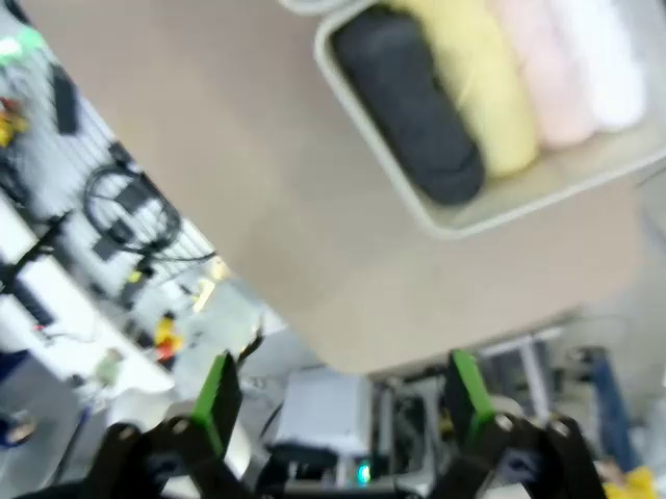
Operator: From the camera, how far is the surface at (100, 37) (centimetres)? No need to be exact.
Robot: 35cm.
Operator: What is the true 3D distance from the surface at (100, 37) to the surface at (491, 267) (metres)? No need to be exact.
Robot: 0.62m.
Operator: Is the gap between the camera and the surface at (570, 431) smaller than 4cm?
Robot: No.
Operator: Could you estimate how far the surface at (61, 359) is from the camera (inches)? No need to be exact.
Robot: 40in.
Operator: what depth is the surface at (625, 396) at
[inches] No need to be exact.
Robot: 88in.
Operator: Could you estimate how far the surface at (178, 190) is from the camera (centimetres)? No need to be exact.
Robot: 49cm.
